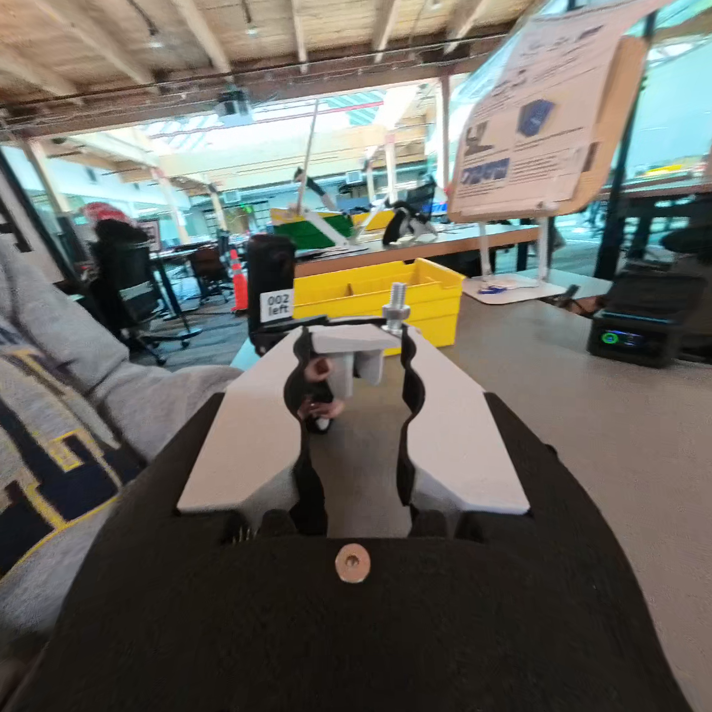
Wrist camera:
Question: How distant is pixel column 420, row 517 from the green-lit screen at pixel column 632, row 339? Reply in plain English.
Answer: Straight-line distance, the green-lit screen at pixel column 632, row 339 to pixel column 420, row 517: 40 centimeters.

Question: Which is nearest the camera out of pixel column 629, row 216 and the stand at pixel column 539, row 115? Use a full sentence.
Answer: From the camera's viewpoint, the closer of pixel column 629, row 216 and the stand at pixel column 539, row 115 is the stand at pixel column 539, row 115.

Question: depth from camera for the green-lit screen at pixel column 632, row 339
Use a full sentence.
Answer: From the lens, the green-lit screen at pixel column 632, row 339 is about 33 centimeters away.

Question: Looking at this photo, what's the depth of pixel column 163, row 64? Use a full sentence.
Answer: The distance between the lens and pixel column 163, row 64 is 461 centimeters.

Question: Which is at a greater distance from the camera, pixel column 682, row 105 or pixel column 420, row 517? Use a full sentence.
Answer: Comparing how far pixel column 682, row 105 and pixel column 420, row 517 are from the camera, the farther is pixel column 682, row 105.

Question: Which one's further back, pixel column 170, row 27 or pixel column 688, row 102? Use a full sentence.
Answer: Of pixel column 170, row 27 and pixel column 688, row 102, the one farther from the camera is pixel column 170, row 27.

